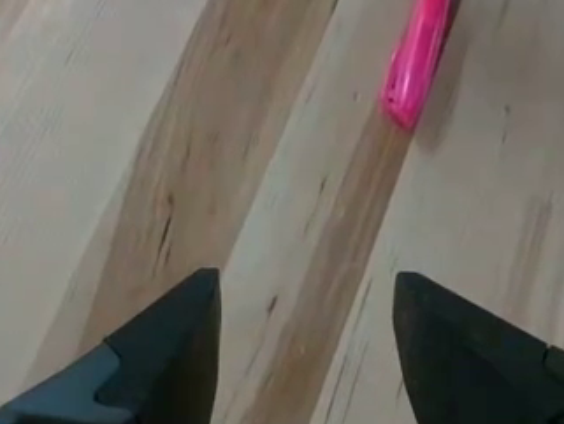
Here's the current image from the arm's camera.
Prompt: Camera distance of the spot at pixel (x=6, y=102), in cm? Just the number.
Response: 19.5

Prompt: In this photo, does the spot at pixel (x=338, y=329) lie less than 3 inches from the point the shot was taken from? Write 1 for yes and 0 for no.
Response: 0

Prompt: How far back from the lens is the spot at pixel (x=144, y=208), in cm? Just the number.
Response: 19.5

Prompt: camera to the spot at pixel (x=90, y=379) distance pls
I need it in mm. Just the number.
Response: 63

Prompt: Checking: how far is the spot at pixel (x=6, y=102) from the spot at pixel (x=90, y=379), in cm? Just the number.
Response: 16.2

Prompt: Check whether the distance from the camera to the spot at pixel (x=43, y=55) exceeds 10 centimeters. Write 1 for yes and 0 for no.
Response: 1

